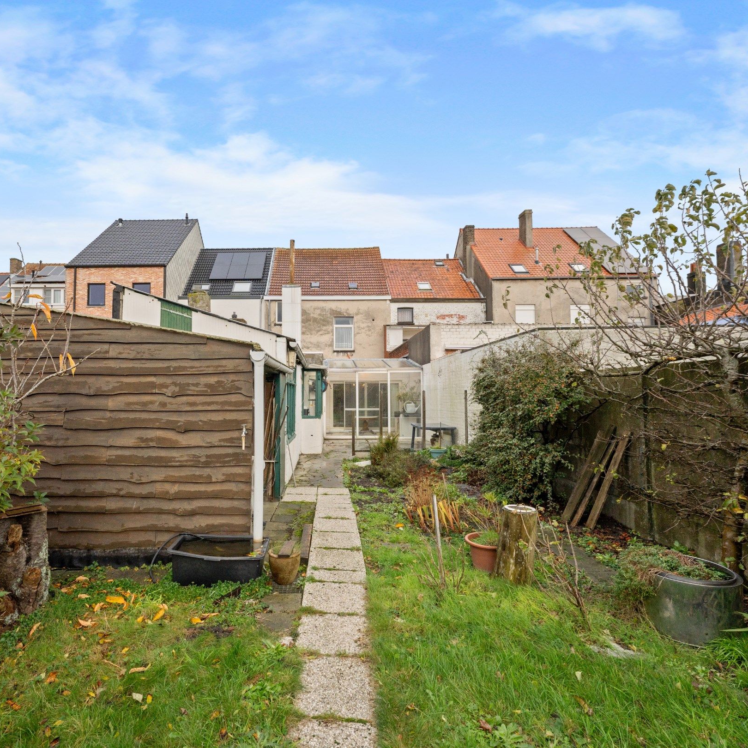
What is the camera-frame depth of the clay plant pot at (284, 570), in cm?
447.3
